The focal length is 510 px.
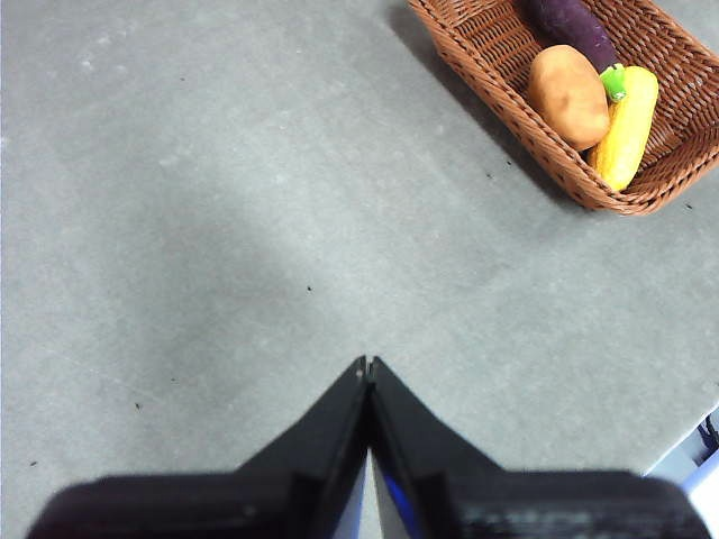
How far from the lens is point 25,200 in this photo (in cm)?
42.1

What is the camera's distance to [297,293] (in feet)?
1.323

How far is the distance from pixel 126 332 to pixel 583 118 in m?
0.395

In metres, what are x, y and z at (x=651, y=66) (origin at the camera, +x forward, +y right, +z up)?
(0.487, 0.269, 0.194)

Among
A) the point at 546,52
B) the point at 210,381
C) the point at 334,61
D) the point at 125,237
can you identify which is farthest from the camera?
the point at 334,61

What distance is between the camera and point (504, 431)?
1.219ft

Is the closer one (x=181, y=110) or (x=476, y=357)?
(x=476, y=357)

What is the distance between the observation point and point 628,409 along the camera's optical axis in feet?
1.261

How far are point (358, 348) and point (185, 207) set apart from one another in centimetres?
18.8

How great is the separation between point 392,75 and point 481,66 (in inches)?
3.90

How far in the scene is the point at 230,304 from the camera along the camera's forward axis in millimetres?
396

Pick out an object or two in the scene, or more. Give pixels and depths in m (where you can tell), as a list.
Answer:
- potato [569, 96]: 0.421 m
- basket [494, 69]

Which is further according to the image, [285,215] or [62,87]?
[62,87]

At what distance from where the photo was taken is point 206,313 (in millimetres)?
391

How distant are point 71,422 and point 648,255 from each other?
468mm

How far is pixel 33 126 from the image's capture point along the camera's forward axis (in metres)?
0.451

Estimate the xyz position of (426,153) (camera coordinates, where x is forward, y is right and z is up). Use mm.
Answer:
(464, 53, 107)

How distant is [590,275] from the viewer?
0.427 m
